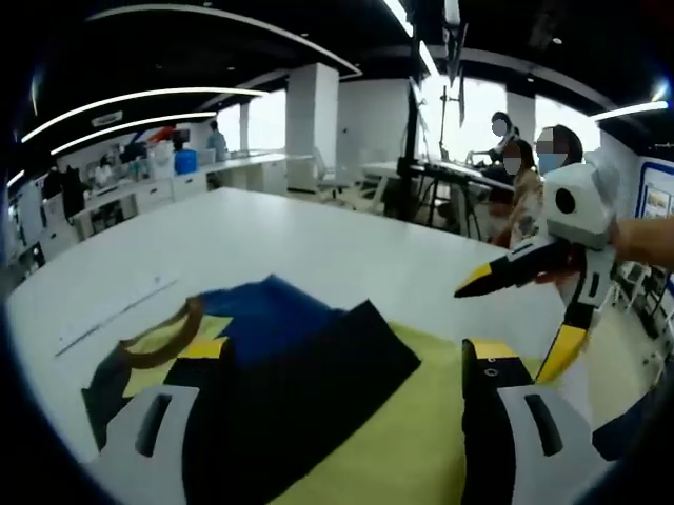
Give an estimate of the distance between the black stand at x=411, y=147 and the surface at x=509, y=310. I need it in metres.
Going straight from the black stand at x=411, y=147 to the surface at x=509, y=310 covers 0.571 metres.

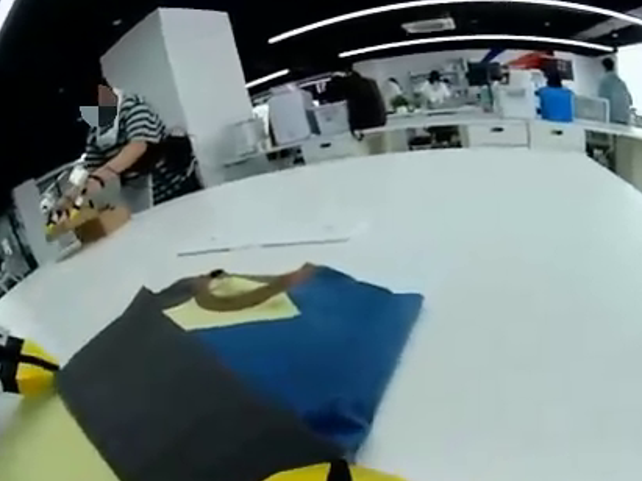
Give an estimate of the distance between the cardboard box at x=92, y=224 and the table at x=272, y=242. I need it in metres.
Going straight from the cardboard box at x=92, y=224 to the table at x=272, y=242 covers 1.101 metres.

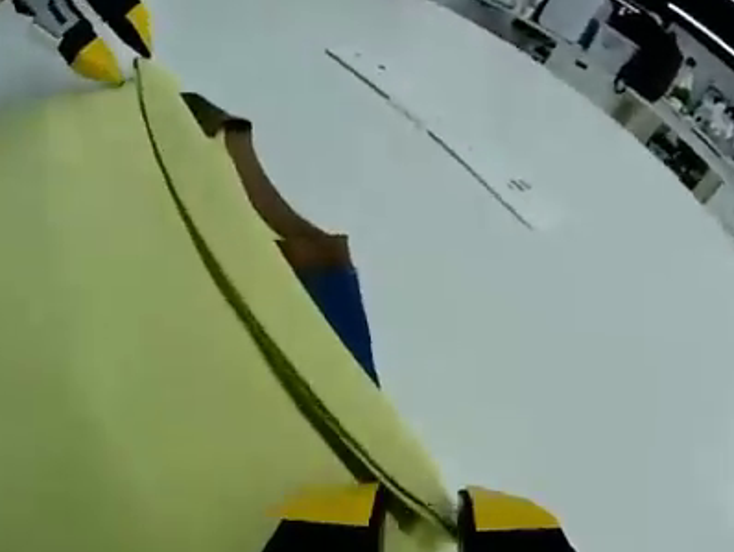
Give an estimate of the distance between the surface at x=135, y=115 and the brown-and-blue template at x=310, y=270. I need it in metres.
Going straight from the surface at x=135, y=115 to the brown-and-blue template at x=310, y=270 covers 0.164 metres.

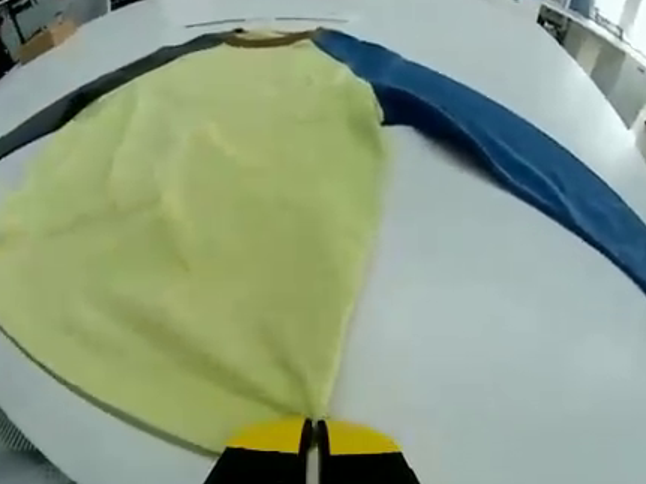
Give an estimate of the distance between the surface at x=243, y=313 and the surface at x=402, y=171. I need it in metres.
Going straight from the surface at x=243, y=313 to the surface at x=402, y=171 covers 0.126 metres.

